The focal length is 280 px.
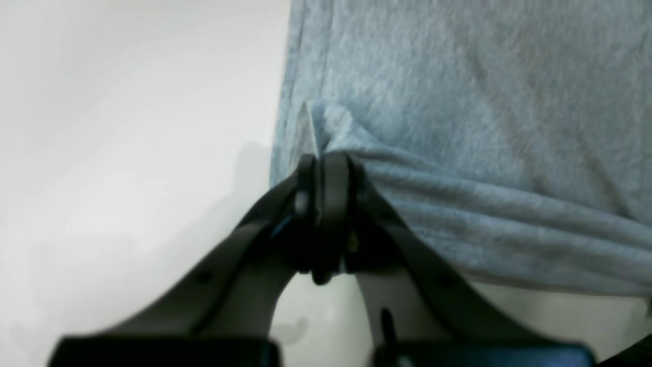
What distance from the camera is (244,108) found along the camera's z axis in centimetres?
17.2

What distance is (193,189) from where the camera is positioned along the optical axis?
0.17m

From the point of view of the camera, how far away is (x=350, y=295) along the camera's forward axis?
0.19 metres

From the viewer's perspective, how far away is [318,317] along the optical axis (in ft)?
0.61

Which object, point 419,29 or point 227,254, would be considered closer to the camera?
point 227,254

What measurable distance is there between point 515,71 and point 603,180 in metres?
0.10

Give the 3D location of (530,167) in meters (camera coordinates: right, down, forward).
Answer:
(0.129, -0.012, 0.179)

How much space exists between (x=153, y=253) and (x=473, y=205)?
194 mm

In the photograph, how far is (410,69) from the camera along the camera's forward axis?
17.0 centimetres

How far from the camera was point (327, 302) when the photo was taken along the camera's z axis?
0.617ft

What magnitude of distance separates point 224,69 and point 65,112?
0.09 metres

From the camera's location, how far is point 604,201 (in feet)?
0.62

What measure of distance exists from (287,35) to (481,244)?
0.586 ft

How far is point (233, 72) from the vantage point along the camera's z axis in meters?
0.17

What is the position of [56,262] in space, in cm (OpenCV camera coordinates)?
(-15.5, 4.3, 15.3)

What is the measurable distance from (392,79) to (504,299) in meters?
0.17

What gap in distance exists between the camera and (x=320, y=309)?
18.7 centimetres

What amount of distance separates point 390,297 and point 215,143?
0.14 m

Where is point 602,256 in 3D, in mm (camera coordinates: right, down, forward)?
(179, 46, 180)
